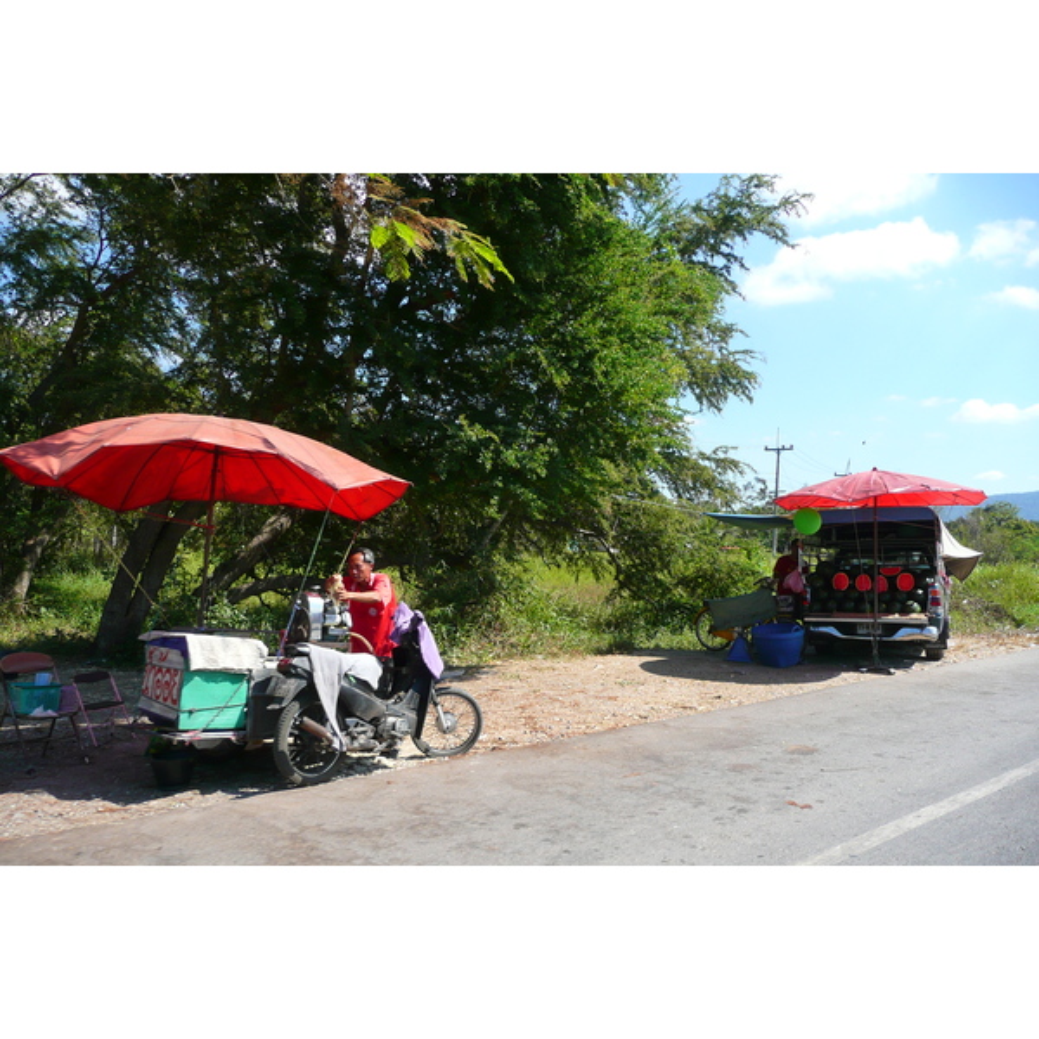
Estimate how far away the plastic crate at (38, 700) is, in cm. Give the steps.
Edge pixels: (9, 697), (60, 699)
Physical span ≈ 40.8 cm
Apparent span = √((60 - 9)² + (699 - 697)²) = 51 px
Focal length ≈ 910 px
Distance = focal length · physical span / apparent span = 910 · 40.8 / 51 = 728.0 cm
